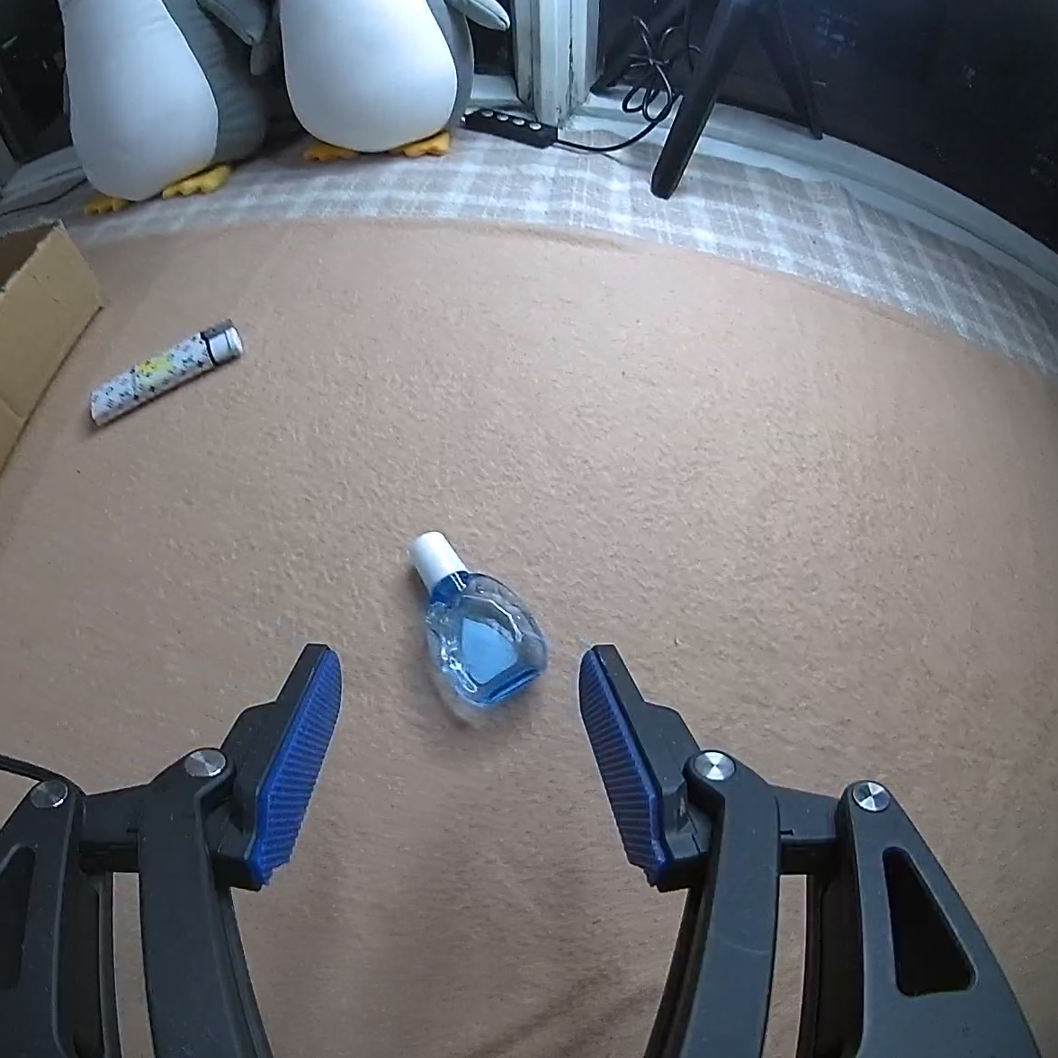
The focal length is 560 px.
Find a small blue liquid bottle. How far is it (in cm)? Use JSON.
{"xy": [483, 632], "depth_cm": 15.8}
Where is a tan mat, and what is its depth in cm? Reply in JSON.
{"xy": [726, 474], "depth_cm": 19.1}
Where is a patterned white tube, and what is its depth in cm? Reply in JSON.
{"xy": [164, 371], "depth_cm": 22.6}
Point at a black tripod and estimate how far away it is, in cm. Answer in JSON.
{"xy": [703, 69], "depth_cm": 21.7}
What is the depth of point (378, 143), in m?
0.306
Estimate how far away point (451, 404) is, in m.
0.213
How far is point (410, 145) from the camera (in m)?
0.315
